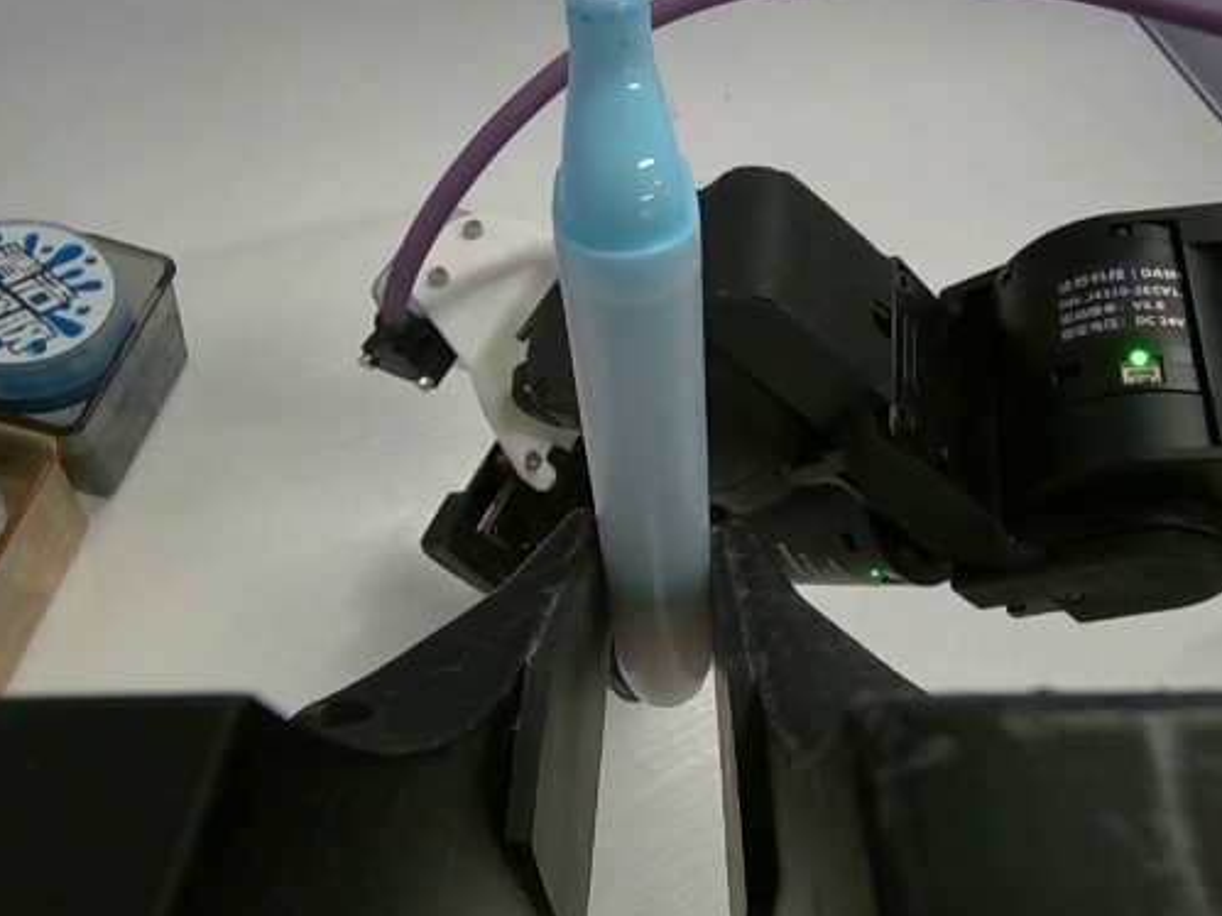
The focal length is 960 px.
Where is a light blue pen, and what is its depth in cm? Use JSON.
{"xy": [625, 202], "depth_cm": 8.6}
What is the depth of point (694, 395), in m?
0.105
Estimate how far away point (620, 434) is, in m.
0.105
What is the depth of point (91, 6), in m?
0.477
